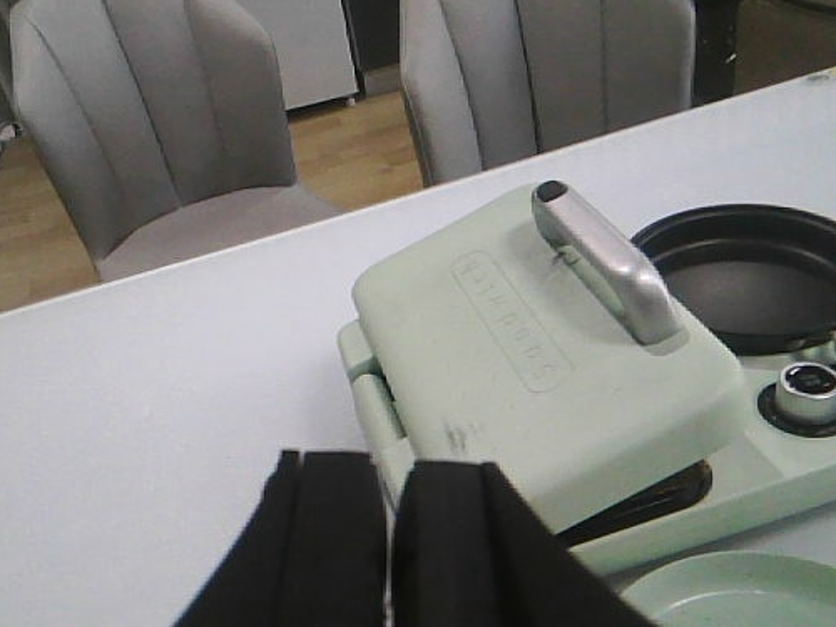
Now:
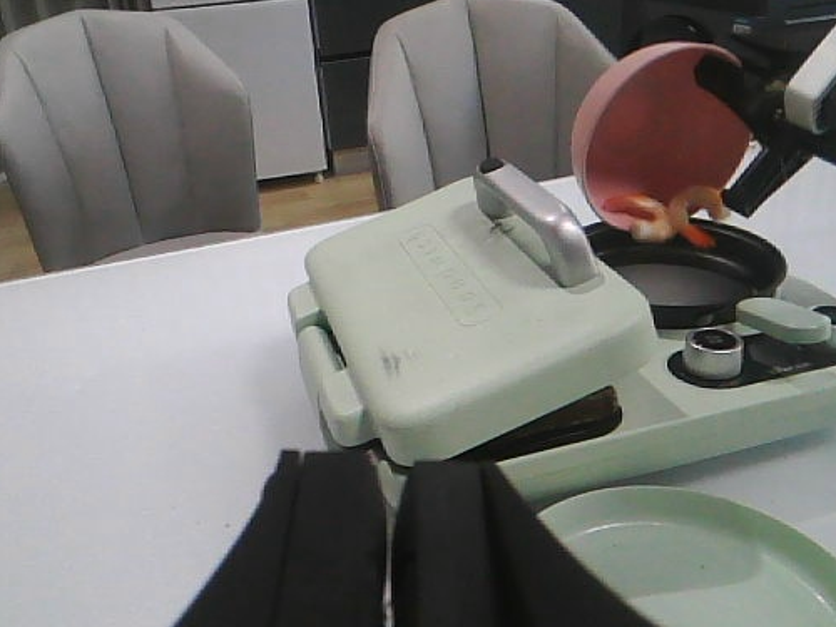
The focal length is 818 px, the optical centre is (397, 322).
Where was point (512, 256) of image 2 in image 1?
[580, 298]
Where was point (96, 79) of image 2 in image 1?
[114, 39]
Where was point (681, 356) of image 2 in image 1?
[772, 393]
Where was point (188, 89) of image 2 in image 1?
[209, 41]
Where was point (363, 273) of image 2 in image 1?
[417, 315]
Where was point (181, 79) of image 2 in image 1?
[202, 31]
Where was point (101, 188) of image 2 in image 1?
[132, 153]
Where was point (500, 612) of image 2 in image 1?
on the gripper
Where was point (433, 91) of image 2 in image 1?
[468, 28]
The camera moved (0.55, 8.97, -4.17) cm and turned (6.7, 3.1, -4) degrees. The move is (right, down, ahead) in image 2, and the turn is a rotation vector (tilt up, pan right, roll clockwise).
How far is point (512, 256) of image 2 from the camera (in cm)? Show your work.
Match in image 1: (580, 298)
Lens distortion: small
Corrected for the turn = (580, 298) rotated by (-6.7, -3.1, 4) degrees = (533, 405)
Shift in y = 405 - 256 = 149 px
Pixels from centre = 405 - 322 = 83 px
Depth = (focal length × move down - pixels from centre × move ahead) / shift = (818 × 8.97 - 83 × (-4.17)) / 149 = (7337.46 - (-346.11)) / 149 = 7683.57 / 149 = 51.6 cm
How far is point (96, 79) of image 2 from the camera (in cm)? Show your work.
Match in image 1: (114, 39)
Lens distortion: small
Corrected for the turn = (114, 39) rotated by (-6.7, -3.1, 4) degrees = (91, 118)
Shift in y = 118 - 79 = 39 px
Pixels from centre = 118 - 322 = -204 px
Depth = (focal length × move down - pixels from centre × move ahead) / shift = (818 × 8.97 - (-204) × (-4.17)) / 39 = (7337.46 - 850.68) / 39 = 6486.78 / 39 = 166.3 cm
